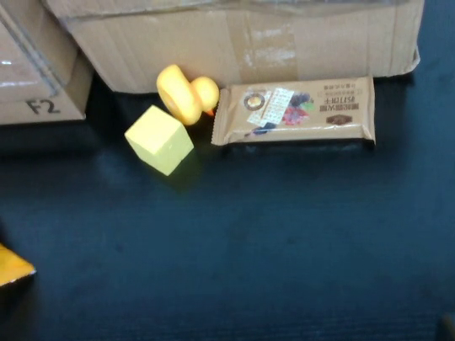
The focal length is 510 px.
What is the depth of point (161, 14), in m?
0.395
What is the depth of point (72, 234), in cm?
42.7
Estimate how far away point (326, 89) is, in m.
0.435
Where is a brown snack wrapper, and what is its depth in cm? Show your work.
Location: (317, 109)
Edge pixels: (217, 112), (373, 109)
Span in pixels = √((373 − 217)² + (112 − 109)²) = 156 px
True span ≈ 13.3 cm
Depth = focal length × true span ÷ span in pixels = 510 × 13.3 ÷ 156 = 43.5 cm
